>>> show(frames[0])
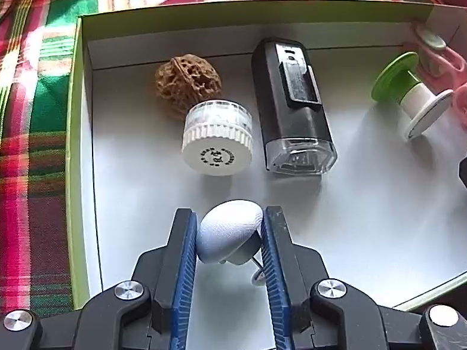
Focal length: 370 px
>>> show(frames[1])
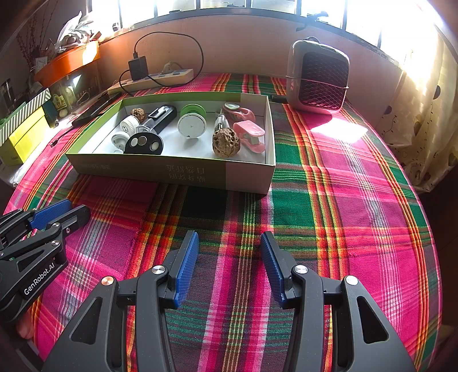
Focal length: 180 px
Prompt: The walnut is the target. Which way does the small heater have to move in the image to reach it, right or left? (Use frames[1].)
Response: left

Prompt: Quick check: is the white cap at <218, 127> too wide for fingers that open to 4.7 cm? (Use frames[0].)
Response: no

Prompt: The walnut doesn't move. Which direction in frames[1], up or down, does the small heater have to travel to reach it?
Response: down

